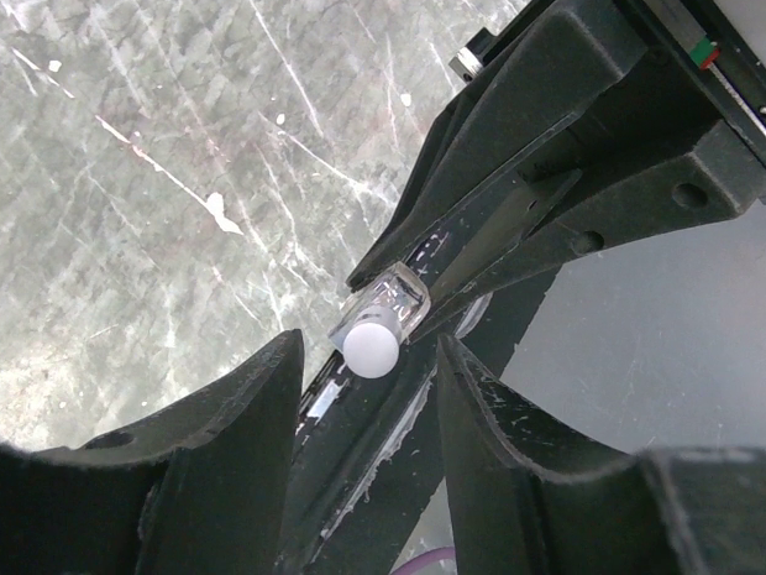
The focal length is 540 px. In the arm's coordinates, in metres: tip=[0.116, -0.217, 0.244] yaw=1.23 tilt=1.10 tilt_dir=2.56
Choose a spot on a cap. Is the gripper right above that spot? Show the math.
Cap: pixel (371, 349)
Spot straight below the gripper: (370, 344)
Error right in the picture ≈ -0.002 m
Error up in the picture ≈ -0.002 m
Picture right, in the arm's axes = (cos(yaw), sin(yaw)) = (cos(1.23), sin(1.23)) = (0.334, 0.942)
Picture up, in the arm's axes = (-sin(yaw), cos(yaw)) = (-0.942, 0.334)
Move = error right × picture right + error up × picture up = -0.002 × (0.334, 0.942) + (-0.002) × (-0.942, 0.334) = (0.001, -0.003) m
Target = tip + move = (0.116, -0.217) + (0.001, -0.003) = (0.117, -0.220) m
Length of the move = √(0.001² + (-0.003)²) = 0.003 m
Lined up (within 0.02 m)? 0.003 < 0.02, so yes
